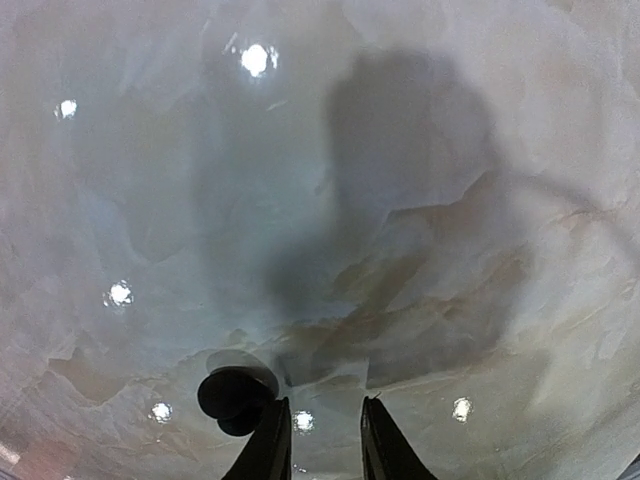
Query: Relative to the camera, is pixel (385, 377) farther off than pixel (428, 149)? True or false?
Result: true
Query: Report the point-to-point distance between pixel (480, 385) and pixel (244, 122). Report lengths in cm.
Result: 11.2 cm
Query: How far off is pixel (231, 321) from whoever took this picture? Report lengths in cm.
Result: 9.4 cm
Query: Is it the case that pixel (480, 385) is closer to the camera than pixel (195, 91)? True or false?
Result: false
